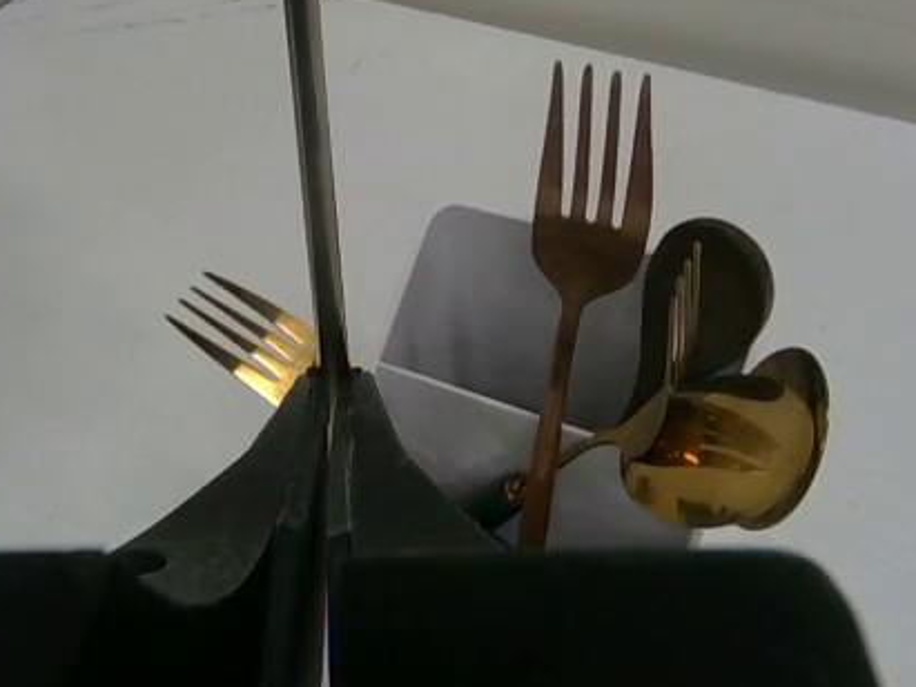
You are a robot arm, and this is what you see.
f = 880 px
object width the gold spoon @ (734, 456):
0.045m.
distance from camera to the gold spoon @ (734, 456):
0.185m.
